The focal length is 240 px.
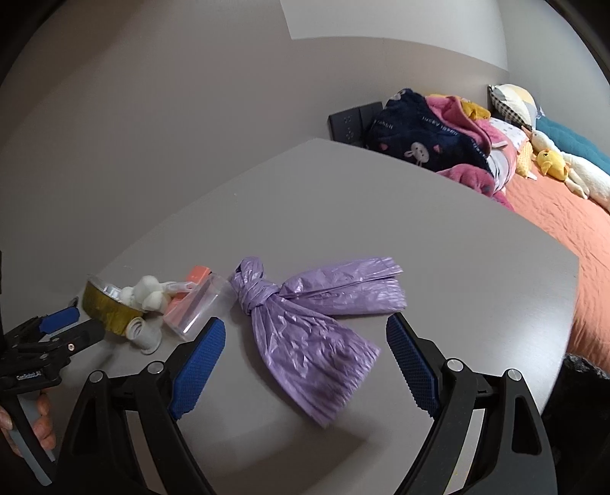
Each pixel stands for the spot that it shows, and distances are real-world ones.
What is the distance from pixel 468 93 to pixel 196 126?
118.0cm

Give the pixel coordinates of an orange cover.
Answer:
(564, 213)

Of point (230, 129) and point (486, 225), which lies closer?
point (486, 225)

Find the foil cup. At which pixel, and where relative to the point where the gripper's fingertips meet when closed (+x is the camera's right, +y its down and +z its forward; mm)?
[107,303], offset (-177, 5, 20)

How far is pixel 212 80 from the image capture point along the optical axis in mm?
265

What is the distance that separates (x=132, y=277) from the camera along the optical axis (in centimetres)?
26.4

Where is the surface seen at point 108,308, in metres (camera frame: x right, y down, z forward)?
(-0.177, 0.047, 0.151)

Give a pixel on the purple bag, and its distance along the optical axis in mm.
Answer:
(313,324), 156 mm

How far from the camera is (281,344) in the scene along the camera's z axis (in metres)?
0.15

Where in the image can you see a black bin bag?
(583,385)

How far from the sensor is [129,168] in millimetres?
263

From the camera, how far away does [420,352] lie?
0.256ft

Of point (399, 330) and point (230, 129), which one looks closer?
point (399, 330)

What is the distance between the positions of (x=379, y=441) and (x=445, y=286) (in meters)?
0.12

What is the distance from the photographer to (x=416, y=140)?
15.05 inches

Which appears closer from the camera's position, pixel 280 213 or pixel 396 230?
pixel 396 230

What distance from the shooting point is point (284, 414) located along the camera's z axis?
127mm

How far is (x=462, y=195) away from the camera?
0.23 m

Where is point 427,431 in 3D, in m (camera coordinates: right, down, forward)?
(0.073, 0.106, 0.097)

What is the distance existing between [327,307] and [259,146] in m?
0.34

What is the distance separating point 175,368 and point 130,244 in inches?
14.32
